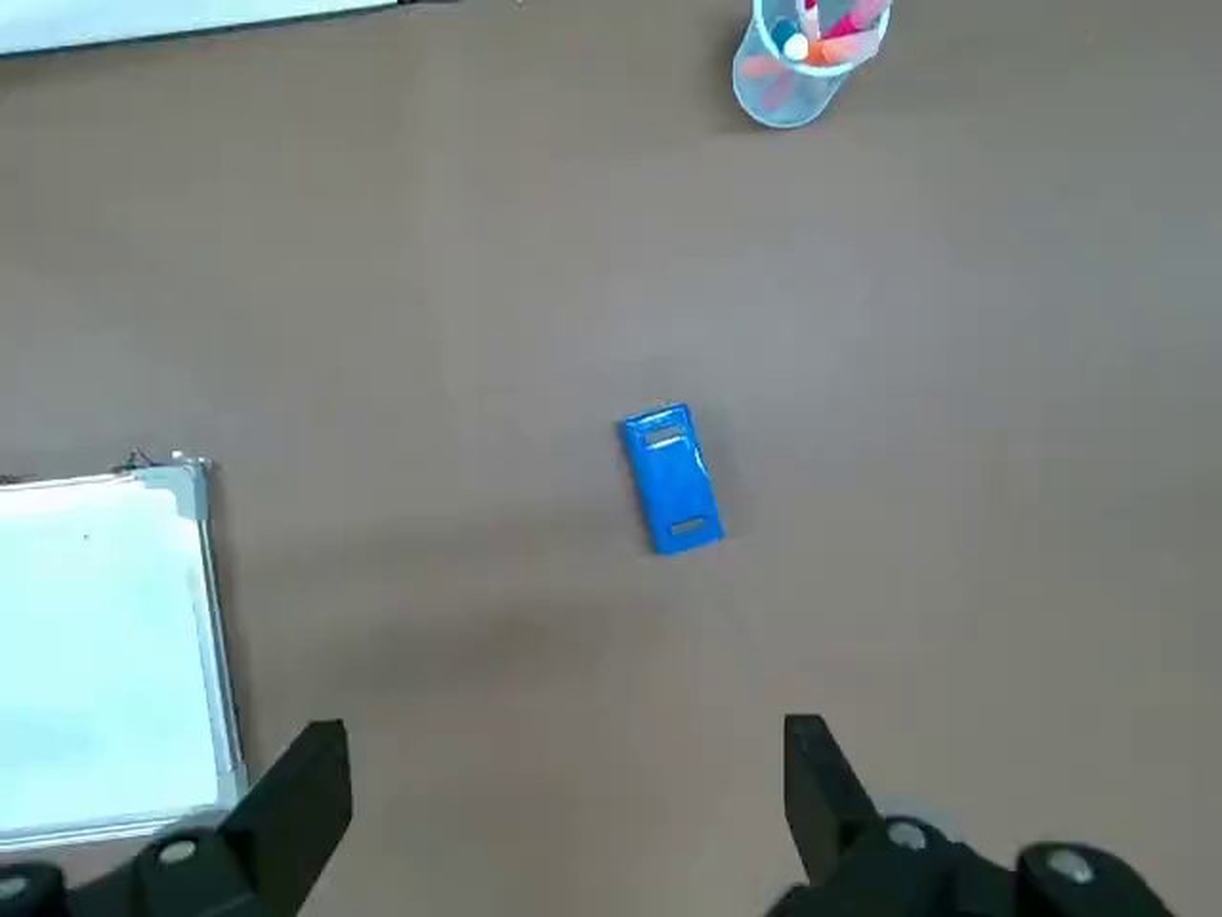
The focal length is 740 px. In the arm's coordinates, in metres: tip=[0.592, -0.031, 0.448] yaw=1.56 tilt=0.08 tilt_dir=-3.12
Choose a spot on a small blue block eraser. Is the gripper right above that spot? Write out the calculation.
Small blue block eraser: pixel (659, 438)
Where the gripper would land: (606, 511)
Gap right in the image ≈ 0.040 m
Gap up in the image ≈ 0.058 m
Image right, in the arm's axes = (cos(yaw), sin(yaw)) = (cos(1.56), sin(1.56)) = (0.011, 1.000)
Image up, in the arm's axes = (-sin(yaw), cos(yaw)) = (-1.000, 0.011)
Move = gap right · image right + gap up · image up = 0.040 · (0.011, 1.000) + 0.058 · (-1.000, 0.011) = (-0.058, 0.041) m
Goal = tip + move = (0.592, -0.031) + (-0.058, 0.041) = (0.534, 0.010) m
Length of the move = √((-0.058)² + 0.041²) = 0.071 m
Lined up (within 0.02 m)? 0.071 ≥ 0.02, so no
